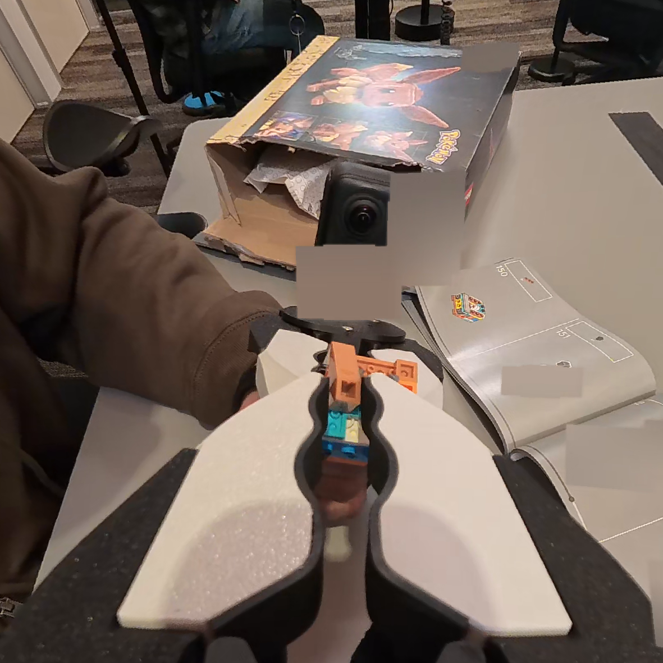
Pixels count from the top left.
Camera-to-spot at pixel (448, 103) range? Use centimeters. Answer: 51.2 cm
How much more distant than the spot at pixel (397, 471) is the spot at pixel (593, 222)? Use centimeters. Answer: 39.3 cm
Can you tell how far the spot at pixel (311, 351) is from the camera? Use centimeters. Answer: 20.7 cm
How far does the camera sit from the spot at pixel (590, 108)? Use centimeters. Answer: 63.7 cm
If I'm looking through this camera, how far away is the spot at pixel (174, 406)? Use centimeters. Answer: 35.8 cm
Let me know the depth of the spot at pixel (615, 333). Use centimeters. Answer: 38.0 cm
